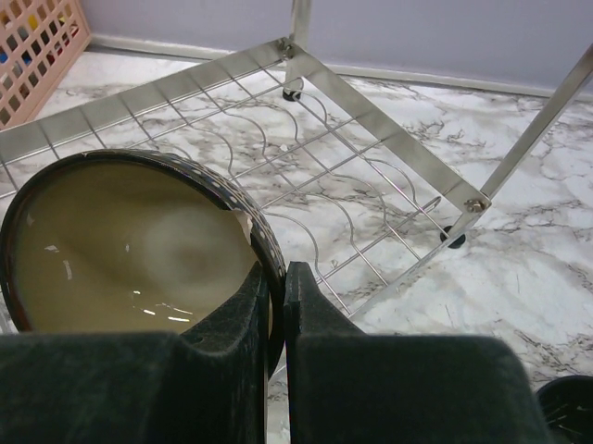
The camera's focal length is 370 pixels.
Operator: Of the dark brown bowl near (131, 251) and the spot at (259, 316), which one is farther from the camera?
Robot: dark brown bowl near (131, 251)
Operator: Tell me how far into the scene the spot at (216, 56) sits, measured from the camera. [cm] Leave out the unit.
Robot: 51.0
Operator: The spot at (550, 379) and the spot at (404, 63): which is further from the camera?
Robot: spot at (404, 63)
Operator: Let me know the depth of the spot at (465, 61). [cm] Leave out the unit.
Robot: 51.4
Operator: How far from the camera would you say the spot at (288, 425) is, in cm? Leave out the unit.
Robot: 26.0
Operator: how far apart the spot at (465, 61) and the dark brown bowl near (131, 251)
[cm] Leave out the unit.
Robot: 53.0
